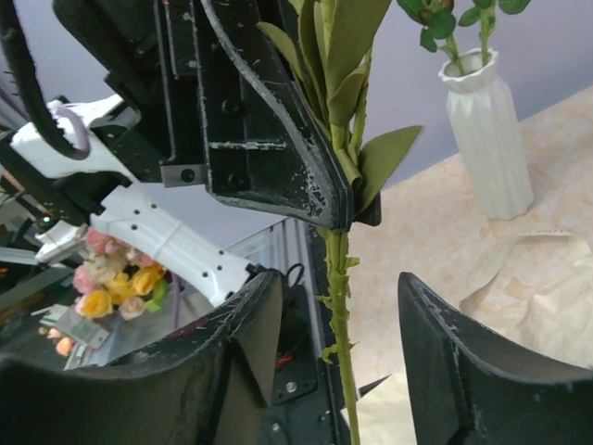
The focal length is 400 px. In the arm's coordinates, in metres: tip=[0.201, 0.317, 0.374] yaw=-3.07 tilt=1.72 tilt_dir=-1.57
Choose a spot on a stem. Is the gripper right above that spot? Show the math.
Stem: pixel (337, 259)
Going straight down, the gripper lands at: (337, 280)
Offset right in the picture ≈ 0.008 m
Offset up in the picture ≈ -0.007 m (measured in the arm's xy plane; from this camera angle, the point appears above the landing spot)
Picture right, in the arm's axes = (cos(yaw), sin(yaw)) = (cos(-3.07), sin(-3.07)) = (-0.997, -0.072)
Picture up, in the arm's axes = (-sin(yaw), cos(yaw)) = (0.072, -0.997)
Move = offset right · picture right + offset up · picture up = 0.008 · (-0.997, -0.072) + (-0.007) · (0.072, -0.997) = (-0.008, 0.006) m
Goal = tip + move = (0.201, 0.317) + (-0.008, 0.006) = (0.193, 0.323) m
Distance to move = √((-0.008)² + 0.006²) = 0.010 m
Lined up (within 0.02 m)? 0.010 < 0.02, so yes
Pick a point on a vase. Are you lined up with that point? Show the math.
Vase: pixel (482, 113)
Going straight down, the gripper lands at: (337, 280)
Offset right in the picture ≈ 0.116 m
Offset up in the picture ≈ 0.353 m
Picture right, in the arm's axes = (cos(yaw), sin(yaw)) = (cos(-3.07), sin(-3.07)) = (-0.997, -0.072)
Picture up, in the arm's axes = (-sin(yaw), cos(yaw)) = (0.072, -0.997)
Move = offset right · picture right + offset up · picture up = 0.116 · (-0.997, -0.072) + 0.353 · (0.072, -0.997) = (-0.090, -0.360) m
Goal = tip + move = (0.201, 0.317) + (-0.090, -0.360) = (0.111, -0.043) m
Distance to move = √((-0.090)² + (-0.360)²) = 0.371 m
Lined up (within 0.02 m)? 0.371 ≥ 0.02, so no
